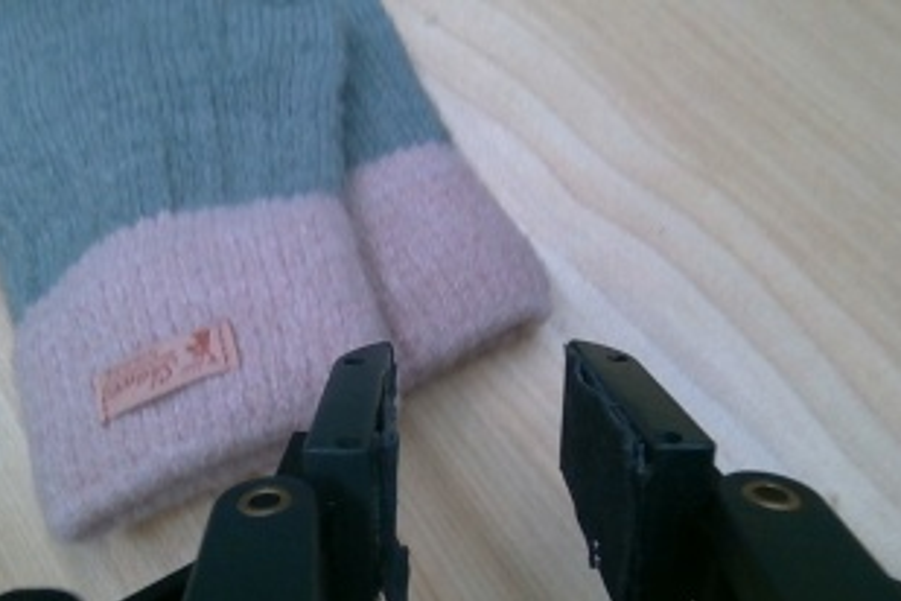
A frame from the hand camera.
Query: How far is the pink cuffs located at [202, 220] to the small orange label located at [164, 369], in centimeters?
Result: About 4 cm
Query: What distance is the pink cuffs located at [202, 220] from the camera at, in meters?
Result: About 0.14 m
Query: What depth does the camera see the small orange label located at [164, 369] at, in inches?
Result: About 5 in
